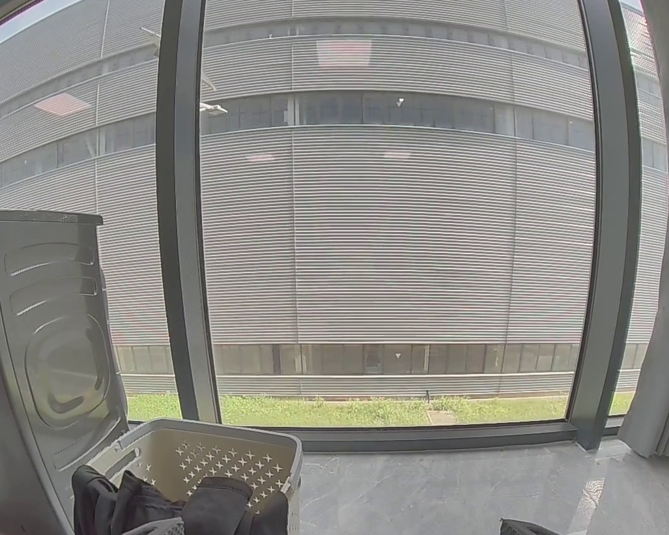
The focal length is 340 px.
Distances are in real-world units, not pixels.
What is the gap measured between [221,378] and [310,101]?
99.3cm

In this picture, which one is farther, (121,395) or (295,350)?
(295,350)

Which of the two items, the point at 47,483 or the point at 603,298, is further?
the point at 603,298

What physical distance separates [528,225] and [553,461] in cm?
84.7

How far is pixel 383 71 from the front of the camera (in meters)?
1.06

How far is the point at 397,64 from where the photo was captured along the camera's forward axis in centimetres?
105.6

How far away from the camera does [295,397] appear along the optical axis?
1.16 meters

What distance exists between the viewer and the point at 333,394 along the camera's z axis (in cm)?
115.4

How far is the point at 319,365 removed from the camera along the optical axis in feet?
3.76

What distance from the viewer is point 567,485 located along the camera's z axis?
80.4 centimetres

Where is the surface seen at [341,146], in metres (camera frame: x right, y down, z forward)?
(0.023, -0.386, 1.090)

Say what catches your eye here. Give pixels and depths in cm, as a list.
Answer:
- beige laundry basket (208,460): 62.8 cm
- grey washing machine (27,335): 56.1 cm

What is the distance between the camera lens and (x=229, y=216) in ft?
3.64

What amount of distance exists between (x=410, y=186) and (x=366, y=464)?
36.78 inches

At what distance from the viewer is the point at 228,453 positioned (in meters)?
0.62

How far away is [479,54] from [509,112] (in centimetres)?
22.3

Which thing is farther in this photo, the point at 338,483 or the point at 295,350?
the point at 295,350

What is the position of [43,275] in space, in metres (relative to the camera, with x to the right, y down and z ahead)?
(-0.656, -0.018, 0.630)
